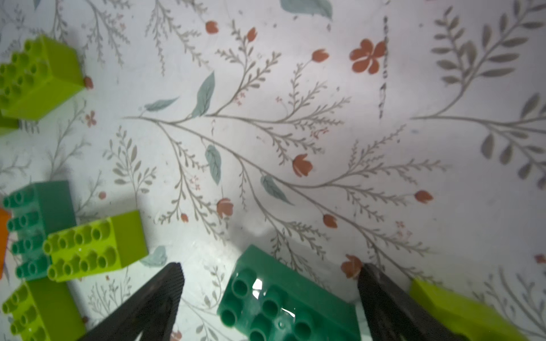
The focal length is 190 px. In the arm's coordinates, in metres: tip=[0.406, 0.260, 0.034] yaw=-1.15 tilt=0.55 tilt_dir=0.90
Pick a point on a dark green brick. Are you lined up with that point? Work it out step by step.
Dark green brick: pixel (284, 303)
Going straight down, the gripper lands at: (272, 275)
Offset right in the picture ~ 0.007 m
Offset up in the picture ~ -0.010 m
Picture right, in the arm's axes = (cos(yaw), sin(yaw)) = (cos(-1.15), sin(-1.15)) = (0.408, -0.913)
Picture up, in the arm's axes = (-sin(yaw), cos(yaw)) = (0.913, 0.408)
Move = offset right * picture right + offset up * picture up = 0.007 * (0.408, -0.913) + (-0.010) * (0.913, 0.408) = (-0.006, -0.010) m
New position = tip + move = (0.406, 0.260) + (-0.006, -0.010) = (0.400, 0.250) m
Length of the move = sqrt((-0.006)**2 + (-0.010)**2) = 0.012 m
Lined up (within 0.02 m)? 0.012 < 0.02, so yes
